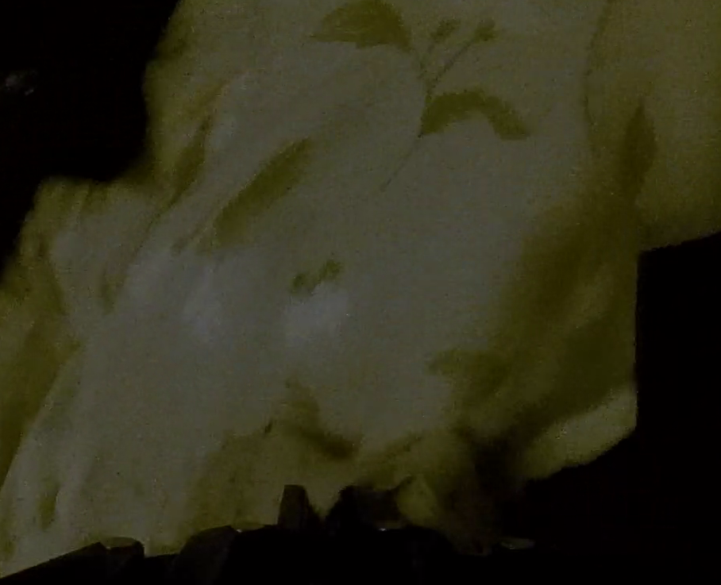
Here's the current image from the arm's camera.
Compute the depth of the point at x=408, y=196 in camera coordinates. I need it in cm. 16.9
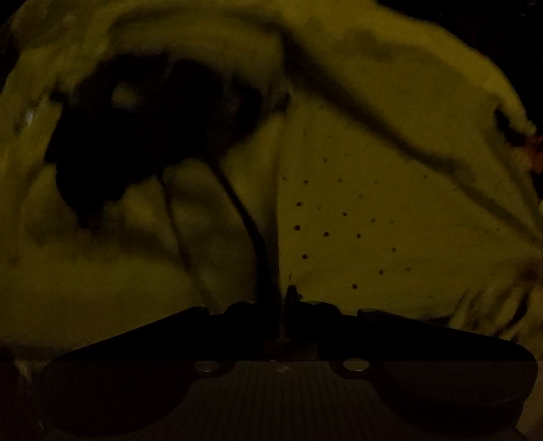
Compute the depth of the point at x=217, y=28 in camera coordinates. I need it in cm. 16.9
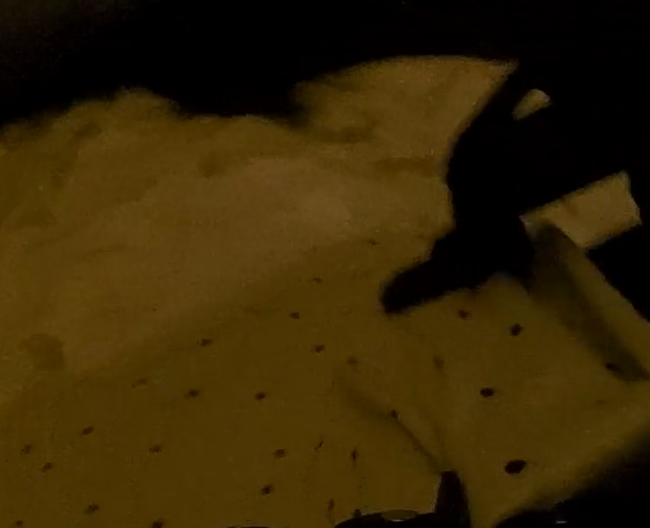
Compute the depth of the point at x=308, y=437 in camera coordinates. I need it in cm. 25.8
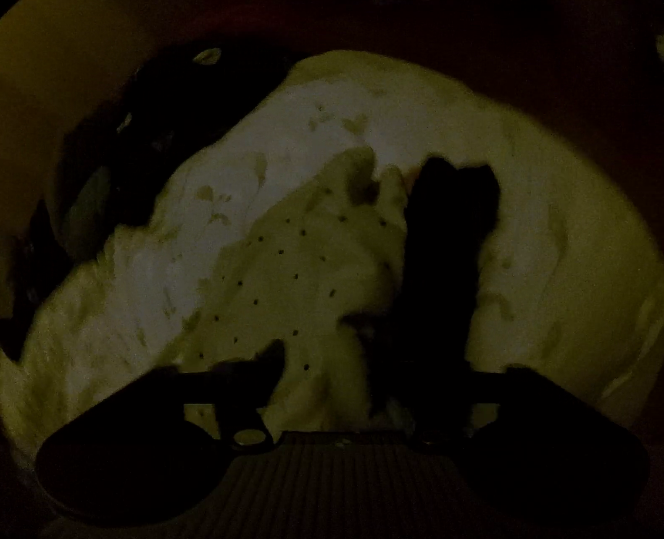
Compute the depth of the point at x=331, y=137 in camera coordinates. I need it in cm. 30.0
